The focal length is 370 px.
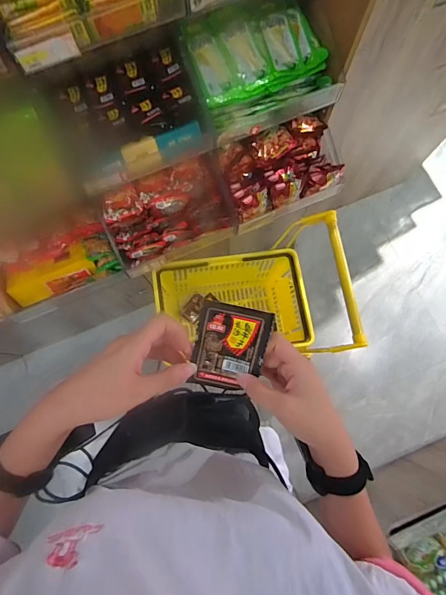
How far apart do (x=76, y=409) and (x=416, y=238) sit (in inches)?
62.07

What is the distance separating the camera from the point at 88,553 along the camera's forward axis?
0.830 feet

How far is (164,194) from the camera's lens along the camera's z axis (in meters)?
0.899

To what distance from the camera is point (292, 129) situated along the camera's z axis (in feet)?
2.944

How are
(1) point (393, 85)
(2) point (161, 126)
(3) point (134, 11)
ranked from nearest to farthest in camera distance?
(3) point (134, 11), (2) point (161, 126), (1) point (393, 85)

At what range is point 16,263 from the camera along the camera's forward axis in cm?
90.5

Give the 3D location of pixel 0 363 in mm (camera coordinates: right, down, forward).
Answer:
(-878, 262, 1471)

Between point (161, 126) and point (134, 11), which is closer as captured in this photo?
point (134, 11)

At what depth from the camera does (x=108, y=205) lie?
0.872m

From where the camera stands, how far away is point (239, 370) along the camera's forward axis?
381 millimetres

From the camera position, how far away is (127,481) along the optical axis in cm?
44.7

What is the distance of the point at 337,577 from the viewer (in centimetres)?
27.9

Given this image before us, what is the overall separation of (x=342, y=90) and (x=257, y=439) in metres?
0.748

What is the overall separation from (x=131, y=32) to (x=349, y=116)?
0.550 m

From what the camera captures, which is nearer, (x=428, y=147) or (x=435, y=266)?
(x=428, y=147)

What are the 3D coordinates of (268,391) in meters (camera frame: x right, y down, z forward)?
(0.044, 0.091, 0.361)

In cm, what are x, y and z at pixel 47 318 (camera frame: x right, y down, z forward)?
(-69.5, 8.2, 147.1)

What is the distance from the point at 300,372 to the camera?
36.0 centimetres

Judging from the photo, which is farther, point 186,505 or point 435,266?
point 435,266

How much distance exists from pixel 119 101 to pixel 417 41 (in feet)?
2.086

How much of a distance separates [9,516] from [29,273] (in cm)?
68.0

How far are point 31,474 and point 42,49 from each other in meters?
0.619

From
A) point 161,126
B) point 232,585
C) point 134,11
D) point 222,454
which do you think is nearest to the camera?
point 232,585
